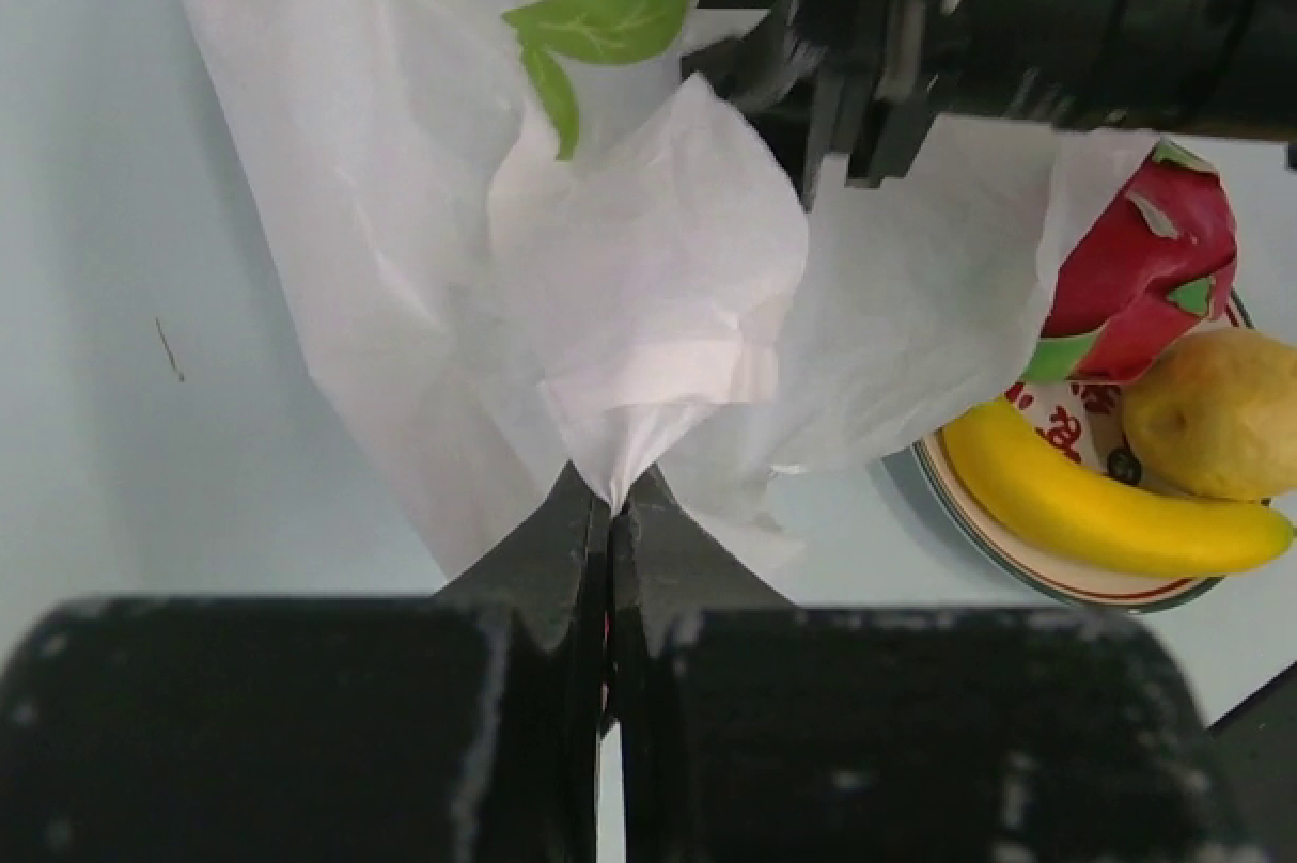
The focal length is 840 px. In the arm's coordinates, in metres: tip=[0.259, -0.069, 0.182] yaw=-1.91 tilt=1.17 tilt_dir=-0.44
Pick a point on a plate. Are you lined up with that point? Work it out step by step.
Plate: pixel (1075, 415)
Where the gripper would land if lowered straight down: (610, 456)
Gap right in the image: about 0.254 m
Gap up in the image: about 0.053 m
Image right, in the arm's axes = (cos(yaw), sin(yaw)) = (cos(-1.91), sin(-1.91)) = (-0.333, -0.943)
Image up, in the arm's axes = (-sin(yaw), cos(yaw)) = (0.943, -0.333)
Move = gap right * image right + gap up * image up = 0.254 * (-0.333, -0.943) + 0.053 * (0.943, -0.333) = (-0.035, -0.257) m
Goal = tip + move = (0.259, -0.069) + (-0.035, -0.257) = (0.224, -0.326) m
Length of the move = sqrt((-0.035)^2 + (-0.257)^2) = 0.259 m
Lined up (within 0.02 m)? 0.259 >= 0.02, so no
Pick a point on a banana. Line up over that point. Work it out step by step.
Banana: pixel (1067, 509)
Where the gripper would land if lowered straight down: (610, 456)
Gap right in the image: about 0.208 m
Gap up in the image: about 0.006 m, after correcting for the viewing angle (in raw pixels, the point is below the landing spot)
Image right, in the arm's axes = (cos(yaw), sin(yaw)) = (cos(-1.91), sin(-1.91)) = (-0.333, -0.943)
Image up, in the arm's axes = (-sin(yaw), cos(yaw)) = (0.943, -0.333)
Move = gap right * image right + gap up * image up = 0.208 * (-0.333, -0.943) + 0.006 * (0.943, -0.333) = (-0.064, -0.198) m
Goal = tip + move = (0.259, -0.069) + (-0.064, -0.198) = (0.195, -0.267) m
Length of the move = sqrt((-0.064)^2 + (-0.198)^2) = 0.208 m
Already lined up (within 0.02 m)? 0.208 >= 0.02, so no
